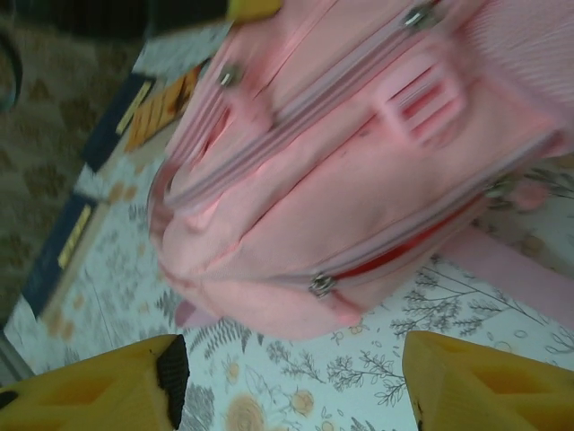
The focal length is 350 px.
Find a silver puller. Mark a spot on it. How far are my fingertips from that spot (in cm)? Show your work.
Where the fingertips would meet: at (294, 348), depth ≈ 9.3 cm
Silver puller: at (321, 285), depth ≈ 17.9 cm
Forward = object depth − fingertip depth = 17.9 − 9.3 = 8.6 cm
Right of the fingertips ≈ 1.5 cm
Down from the fingertips ≈ 0.0 cm
Distance = √(forward² + right² + down²) = √(8.6² + 1.5² + 0.0²) = 8.7 cm
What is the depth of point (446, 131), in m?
0.155
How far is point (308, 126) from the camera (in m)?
0.163
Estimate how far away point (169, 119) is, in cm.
46.8
